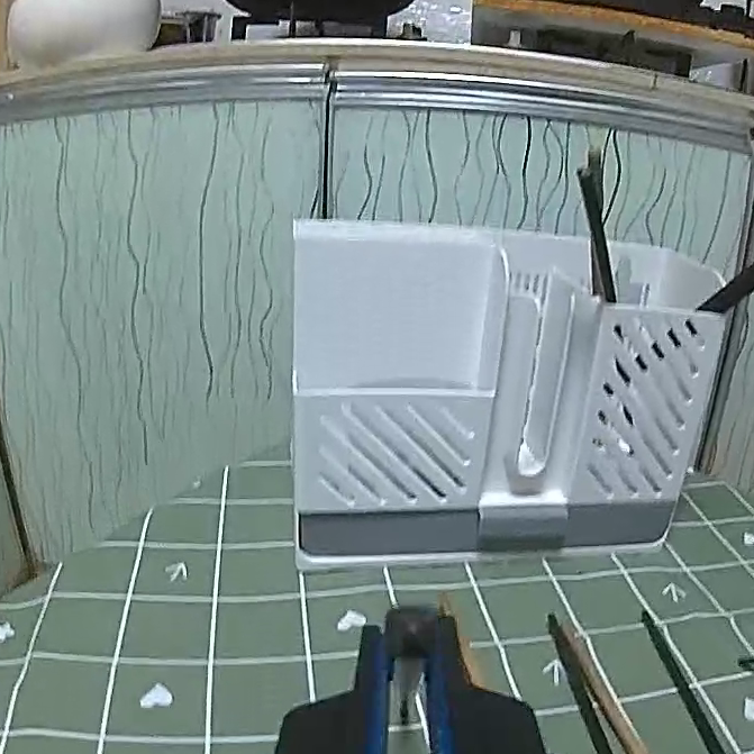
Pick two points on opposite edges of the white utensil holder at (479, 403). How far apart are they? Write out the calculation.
Real span ≈ 19.3 cm
Opposite edges: (507, 550), (510, 231)
Span in pixels = √((510 − 507)² + (550 − 231)²) = 319 px
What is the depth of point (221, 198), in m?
0.68
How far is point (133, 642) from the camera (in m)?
0.33
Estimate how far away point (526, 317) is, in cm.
34.8
